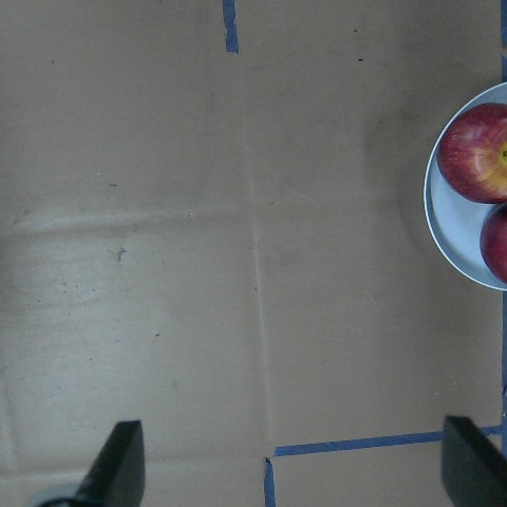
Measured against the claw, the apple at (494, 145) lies right.
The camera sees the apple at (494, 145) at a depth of 364 mm.
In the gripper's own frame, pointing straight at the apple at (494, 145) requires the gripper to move up.
